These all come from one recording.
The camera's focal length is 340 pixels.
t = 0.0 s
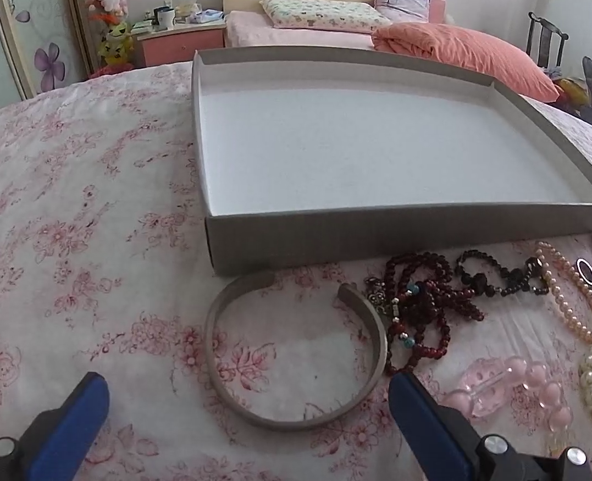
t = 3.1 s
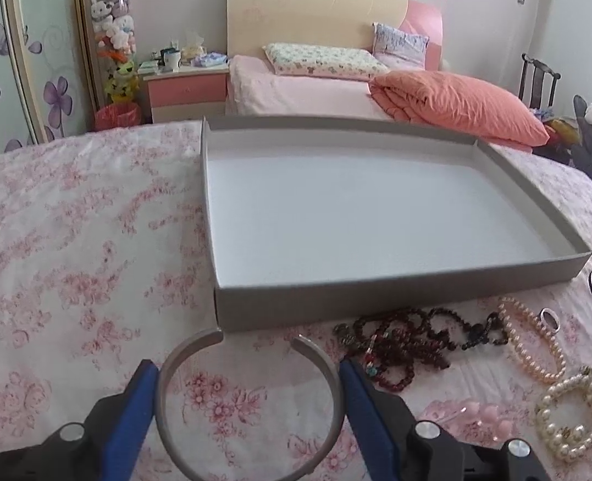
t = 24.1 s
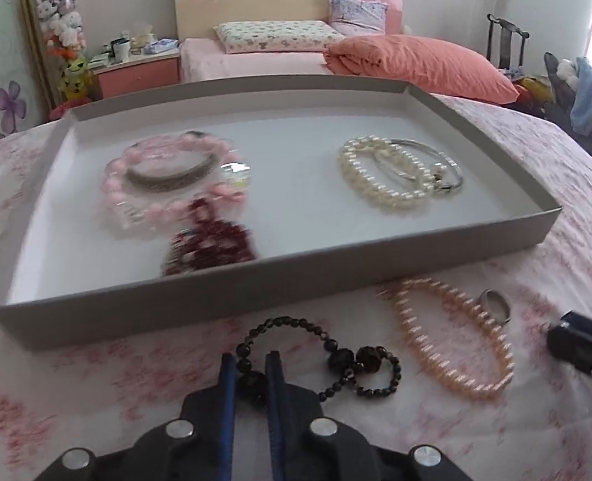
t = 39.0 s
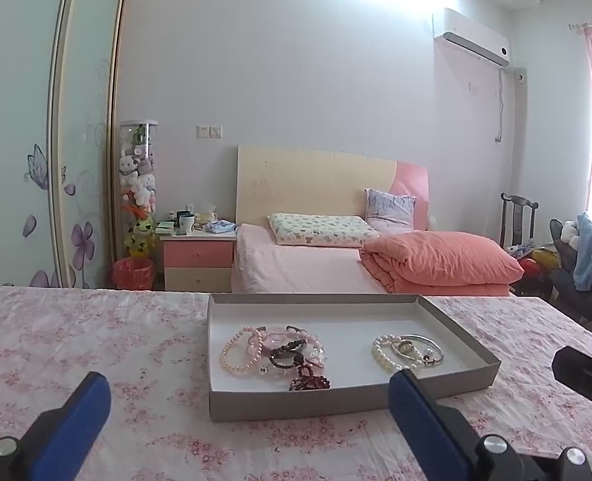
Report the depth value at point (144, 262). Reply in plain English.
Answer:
The distance between the camera and point (144, 262) comes out to 202.9 cm.
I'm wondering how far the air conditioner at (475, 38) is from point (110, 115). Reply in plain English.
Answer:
The distance from point (110, 115) to the air conditioner at (475, 38) is 306.0 cm.
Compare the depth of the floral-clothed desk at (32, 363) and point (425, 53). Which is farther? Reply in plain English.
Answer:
In terms of distance to the camera, between the floral-clothed desk at (32, 363) and point (425, 53) the larger belongs to point (425, 53).
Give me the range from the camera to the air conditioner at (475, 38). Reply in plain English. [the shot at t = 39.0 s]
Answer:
The camera depth at the air conditioner at (475, 38) is 232.6 cm.
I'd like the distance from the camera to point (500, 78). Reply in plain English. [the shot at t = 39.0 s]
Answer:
The range from the camera to point (500, 78) is 263.1 cm.
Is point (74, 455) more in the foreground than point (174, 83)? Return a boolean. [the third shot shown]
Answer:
True
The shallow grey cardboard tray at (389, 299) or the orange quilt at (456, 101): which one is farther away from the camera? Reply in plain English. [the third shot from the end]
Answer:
Between the shallow grey cardboard tray at (389, 299) and the orange quilt at (456, 101), the one lying at greater depth is the orange quilt.
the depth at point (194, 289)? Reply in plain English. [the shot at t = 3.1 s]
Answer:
Judging by eye, point (194, 289) is 18.8 cm from the camera.
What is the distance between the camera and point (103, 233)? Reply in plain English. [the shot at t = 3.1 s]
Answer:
From where the picture was taken, point (103, 233) is about 21.5 cm away.
